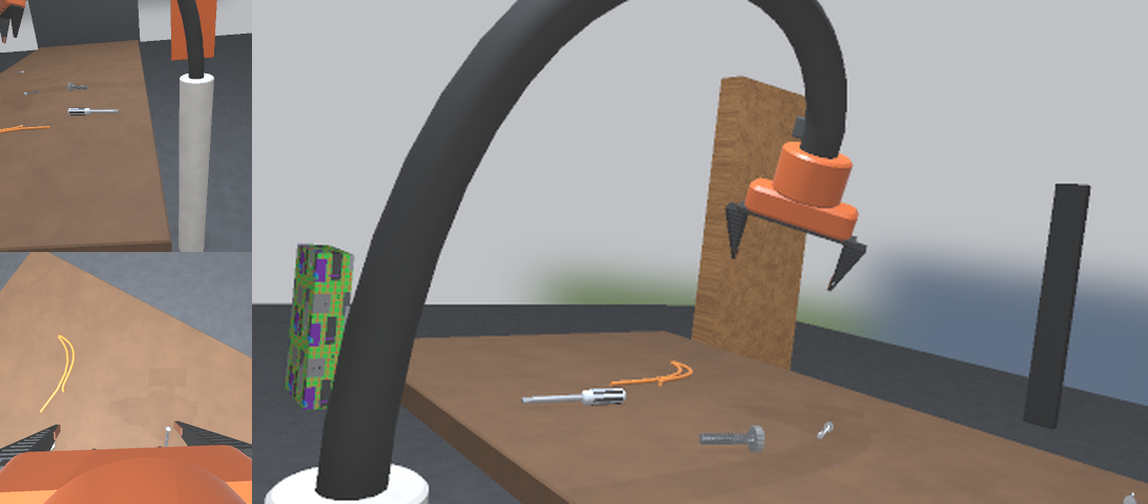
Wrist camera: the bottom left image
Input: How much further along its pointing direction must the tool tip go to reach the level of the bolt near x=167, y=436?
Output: 117 mm
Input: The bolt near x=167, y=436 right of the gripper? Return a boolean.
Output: true
